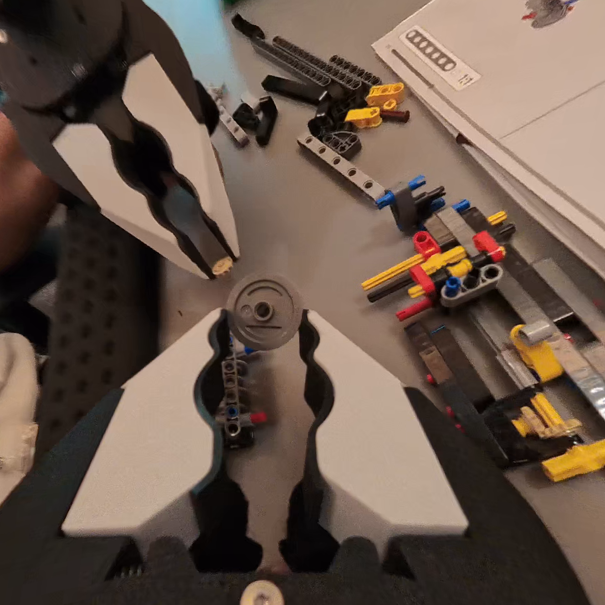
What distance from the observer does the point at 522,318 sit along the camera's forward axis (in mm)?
158

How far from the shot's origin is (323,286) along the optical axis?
0.214 meters

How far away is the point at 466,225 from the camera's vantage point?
0.617 feet

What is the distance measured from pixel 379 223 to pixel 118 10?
0.530 feet

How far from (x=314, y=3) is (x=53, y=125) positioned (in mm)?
257

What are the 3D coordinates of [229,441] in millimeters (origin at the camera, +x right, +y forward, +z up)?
(-37, 172, -70)

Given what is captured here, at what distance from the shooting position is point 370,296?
0.187 metres

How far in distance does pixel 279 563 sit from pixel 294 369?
0.093 meters

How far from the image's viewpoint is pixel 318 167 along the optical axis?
258 mm

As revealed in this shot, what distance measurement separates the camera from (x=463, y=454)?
0.075 m

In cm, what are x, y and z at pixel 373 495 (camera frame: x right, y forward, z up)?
(1.3, 6.5, -3.6)

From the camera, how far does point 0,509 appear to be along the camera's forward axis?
5.7cm

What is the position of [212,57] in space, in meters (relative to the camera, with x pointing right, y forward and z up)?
(-0.088, 0.382, 0.230)

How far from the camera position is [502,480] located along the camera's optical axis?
7.0cm

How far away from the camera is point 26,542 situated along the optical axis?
0.051 metres

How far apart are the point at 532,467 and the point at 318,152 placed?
20.8 centimetres

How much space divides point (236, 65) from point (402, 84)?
178 millimetres
